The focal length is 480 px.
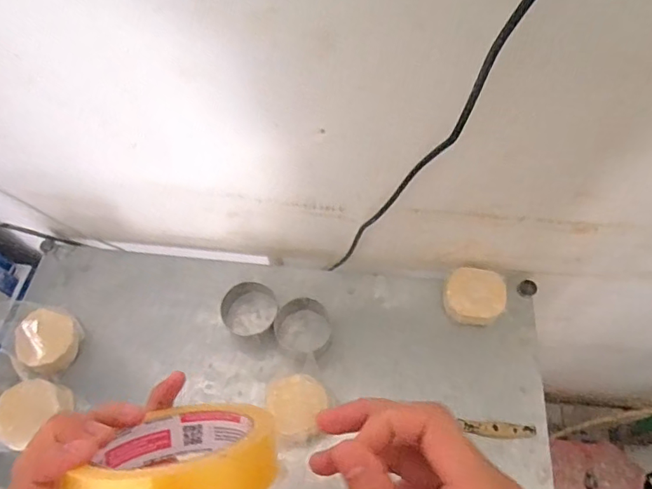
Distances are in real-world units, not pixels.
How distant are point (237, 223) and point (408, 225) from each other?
0.829 feet

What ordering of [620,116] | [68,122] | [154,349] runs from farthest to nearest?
[154,349] → [68,122] → [620,116]

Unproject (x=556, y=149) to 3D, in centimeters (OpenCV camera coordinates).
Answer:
(24.4, -10.0, 50.5)

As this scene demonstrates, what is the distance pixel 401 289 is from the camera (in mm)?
740

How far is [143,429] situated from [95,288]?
0.576 m

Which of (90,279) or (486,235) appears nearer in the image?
(486,235)

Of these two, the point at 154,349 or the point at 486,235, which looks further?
the point at 154,349

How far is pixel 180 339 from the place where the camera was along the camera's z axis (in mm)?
728

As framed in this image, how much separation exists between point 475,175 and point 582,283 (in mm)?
325

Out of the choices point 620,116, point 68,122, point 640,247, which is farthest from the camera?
point 640,247

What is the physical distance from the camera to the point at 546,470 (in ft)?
1.953

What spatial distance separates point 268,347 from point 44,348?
0.308 meters

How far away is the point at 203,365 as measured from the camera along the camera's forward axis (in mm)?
692

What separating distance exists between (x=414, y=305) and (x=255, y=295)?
242 millimetres

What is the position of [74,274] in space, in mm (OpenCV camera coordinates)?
(-411, 49, 782)

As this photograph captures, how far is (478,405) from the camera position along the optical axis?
0.660 m

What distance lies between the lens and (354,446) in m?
0.223

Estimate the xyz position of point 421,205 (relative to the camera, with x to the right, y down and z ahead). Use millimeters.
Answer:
(122, -50, 616)

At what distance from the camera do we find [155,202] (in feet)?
2.275

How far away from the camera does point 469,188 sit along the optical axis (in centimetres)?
56.7

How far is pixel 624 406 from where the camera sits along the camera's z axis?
117.1 cm

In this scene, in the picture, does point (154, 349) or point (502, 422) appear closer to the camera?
point (502, 422)

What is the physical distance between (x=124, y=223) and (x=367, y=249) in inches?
15.23
